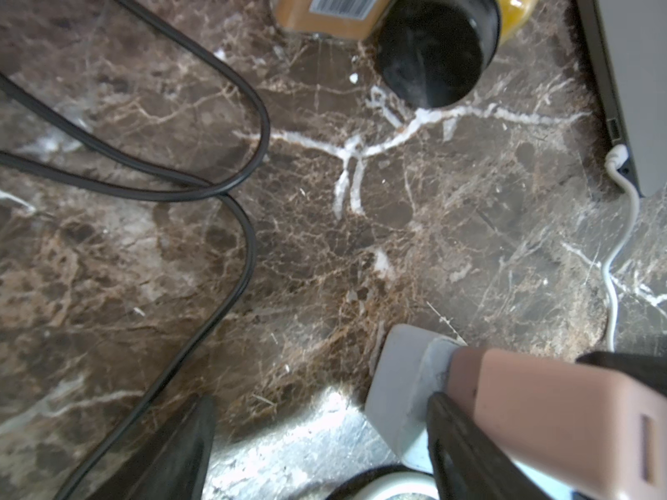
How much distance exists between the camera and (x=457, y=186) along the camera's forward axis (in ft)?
0.482

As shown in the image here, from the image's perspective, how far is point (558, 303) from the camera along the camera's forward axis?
0.182 m

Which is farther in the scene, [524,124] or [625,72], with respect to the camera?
[625,72]

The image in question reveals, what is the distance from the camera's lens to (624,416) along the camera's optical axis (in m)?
0.063

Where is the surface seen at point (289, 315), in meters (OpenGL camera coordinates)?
(-0.018, -0.024, -0.109)

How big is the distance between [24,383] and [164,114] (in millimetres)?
87

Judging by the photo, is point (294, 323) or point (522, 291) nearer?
point (294, 323)

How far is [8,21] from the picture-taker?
0.243ft

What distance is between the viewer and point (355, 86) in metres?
0.122

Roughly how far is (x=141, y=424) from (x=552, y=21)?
0.286 m

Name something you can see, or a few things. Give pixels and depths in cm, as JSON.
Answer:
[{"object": "power strip", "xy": [395, 381], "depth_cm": 10.9}]

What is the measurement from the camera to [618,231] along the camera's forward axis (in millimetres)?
211

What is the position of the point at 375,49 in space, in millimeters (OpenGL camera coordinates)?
(18, 84, -127)

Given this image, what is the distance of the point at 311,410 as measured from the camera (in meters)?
0.112

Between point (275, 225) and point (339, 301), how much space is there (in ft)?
0.131

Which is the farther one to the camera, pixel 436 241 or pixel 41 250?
pixel 436 241

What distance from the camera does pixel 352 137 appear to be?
0.122 metres

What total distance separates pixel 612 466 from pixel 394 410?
57mm
